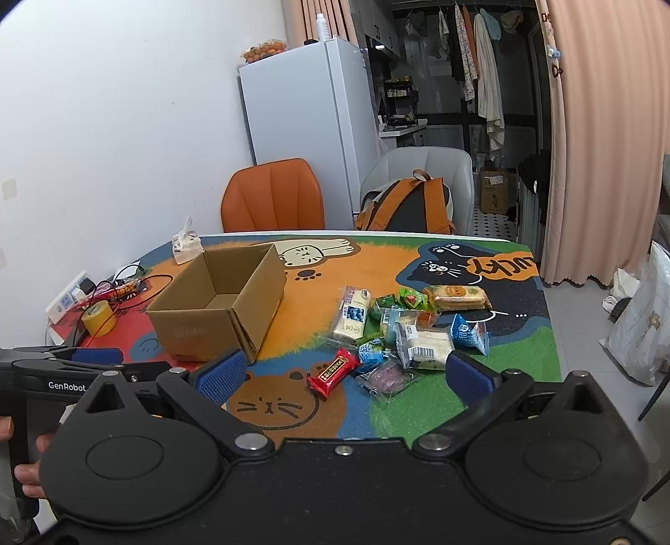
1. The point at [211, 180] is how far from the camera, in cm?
127.2 centimetres
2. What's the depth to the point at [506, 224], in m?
2.518 metres
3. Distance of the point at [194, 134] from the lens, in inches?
45.0 inches
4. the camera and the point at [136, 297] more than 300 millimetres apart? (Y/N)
Y
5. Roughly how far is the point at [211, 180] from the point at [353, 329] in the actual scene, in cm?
115.3 centimetres
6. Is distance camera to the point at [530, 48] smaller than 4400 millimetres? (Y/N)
Y
